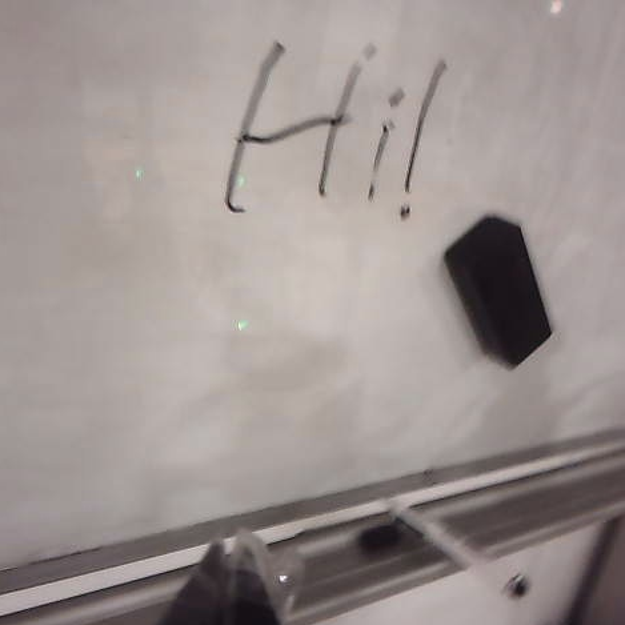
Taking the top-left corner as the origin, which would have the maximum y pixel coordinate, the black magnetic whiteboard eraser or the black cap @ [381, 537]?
The black cap.

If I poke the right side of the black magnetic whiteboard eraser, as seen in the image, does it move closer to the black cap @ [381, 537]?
Yes.

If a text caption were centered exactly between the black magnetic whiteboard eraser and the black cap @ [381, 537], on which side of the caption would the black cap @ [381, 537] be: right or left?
Left.

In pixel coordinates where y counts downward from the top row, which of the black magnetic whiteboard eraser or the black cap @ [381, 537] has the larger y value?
The black cap.

